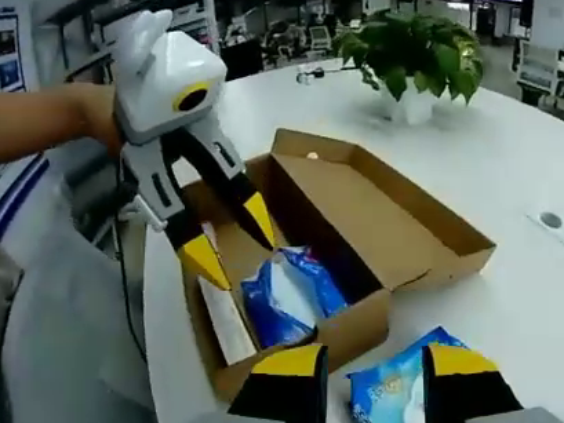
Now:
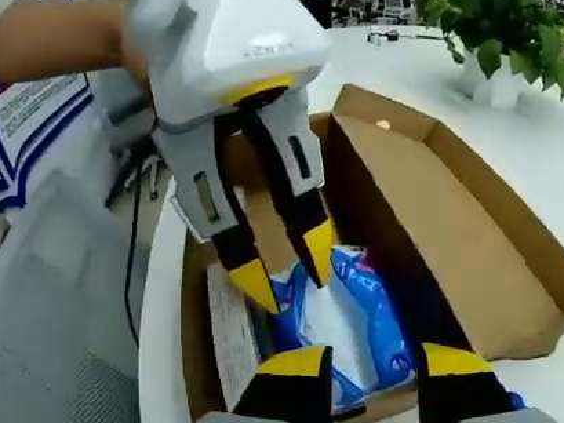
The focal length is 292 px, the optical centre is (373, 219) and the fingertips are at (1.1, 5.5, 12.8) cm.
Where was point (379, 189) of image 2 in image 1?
[311, 202]
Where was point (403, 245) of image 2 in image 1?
[332, 236]
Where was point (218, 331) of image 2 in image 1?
[213, 313]
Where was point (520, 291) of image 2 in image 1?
[428, 252]
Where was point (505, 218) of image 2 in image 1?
[413, 206]
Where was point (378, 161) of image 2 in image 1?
[310, 184]
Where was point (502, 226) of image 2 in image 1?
[412, 213]
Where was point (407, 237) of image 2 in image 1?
[336, 231]
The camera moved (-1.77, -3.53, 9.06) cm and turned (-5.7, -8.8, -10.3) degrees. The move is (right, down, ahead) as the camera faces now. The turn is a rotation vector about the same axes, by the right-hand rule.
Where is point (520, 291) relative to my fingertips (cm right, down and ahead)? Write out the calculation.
Match in image 1: (428, 252)
Lens distortion: too large to triangulate
Estimated depth ≈ 20.7 cm
Right of the camera ≈ 11.8 cm
Down from the camera ≈ 5.7 cm
Offset = (right, down, depth) - fingertips = (11.8, 5.7, 20.7) - (1.1, 5.5, 12.8) = (10.7, 0.2, 7.9) cm
Would closing now pinch that exact spot? no
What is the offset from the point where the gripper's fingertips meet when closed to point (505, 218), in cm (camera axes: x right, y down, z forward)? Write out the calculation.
Match in image 1: (413, 206)
Lens distortion: too large to triangulate
Estimated depth ≈ 28.7 cm
Right of the camera ≈ 14.0 cm
Down from the camera ≈ -0.2 cm
Offset = (right, down, depth) - fingertips = (14.0, -0.2, 28.7) - (1.1, 5.5, 12.8) = (12.9, -5.7, 15.9) cm
Would closing now pinch that exact spot? no
